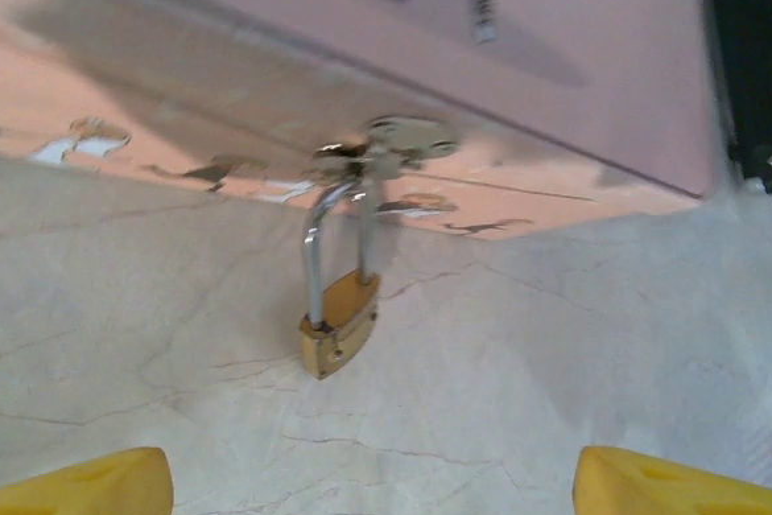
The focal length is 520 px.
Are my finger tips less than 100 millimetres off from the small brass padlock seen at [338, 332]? yes
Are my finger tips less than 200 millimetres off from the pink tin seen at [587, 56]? yes
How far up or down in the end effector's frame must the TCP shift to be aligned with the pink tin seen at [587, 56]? up: 66 millimetres
